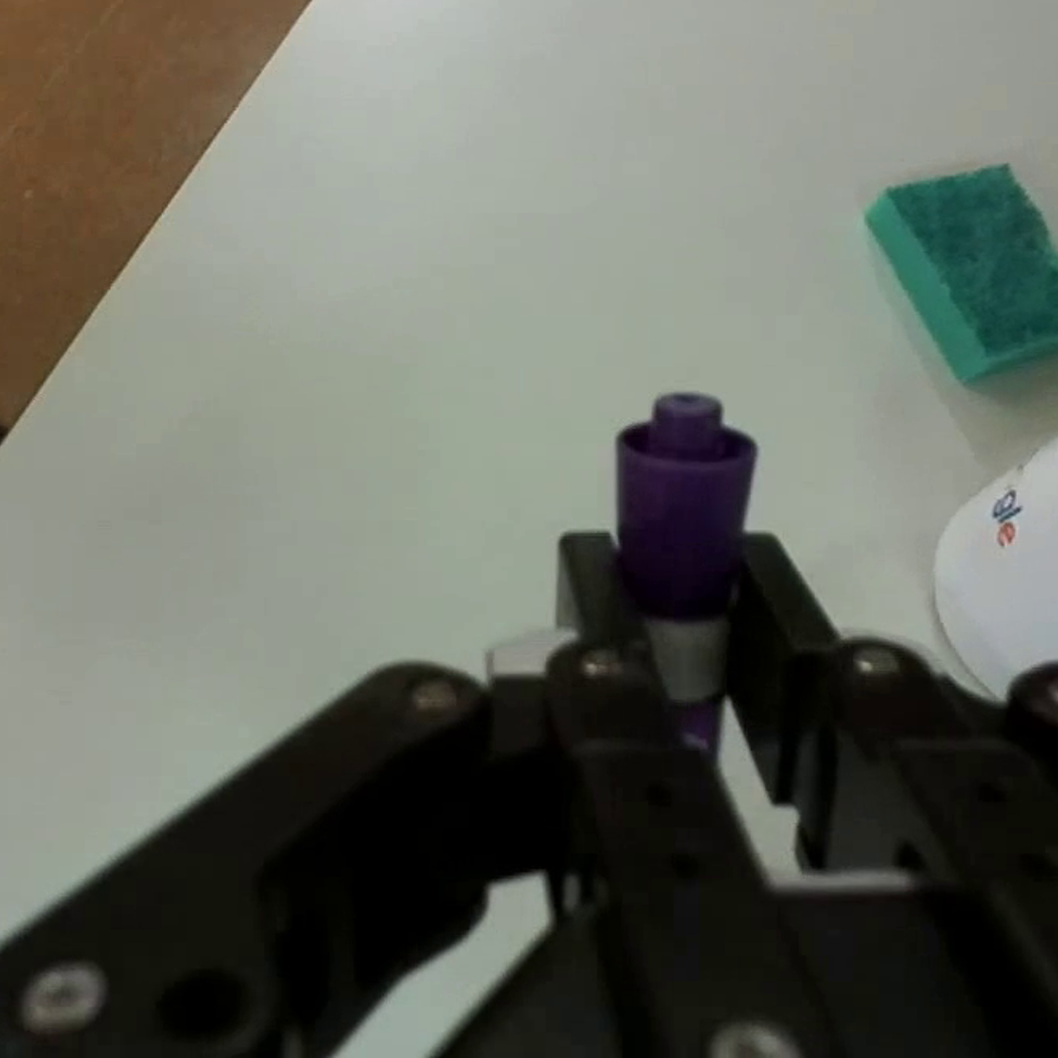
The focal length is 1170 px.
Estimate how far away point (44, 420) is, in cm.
38.4
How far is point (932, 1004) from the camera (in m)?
0.083
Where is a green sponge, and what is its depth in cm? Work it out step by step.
Location: (985, 274)
Endpoints: (927, 178), (1039, 361)
Apparent span = sqrt((1039 - 927)^2 + (361 - 178)^2) = 215 px
Actual span ≈ 8.8 cm
Depth = focal length * actual span / apparent span = 1170 * 8.8 / 215 = 47.9 cm
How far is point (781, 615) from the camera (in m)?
0.141
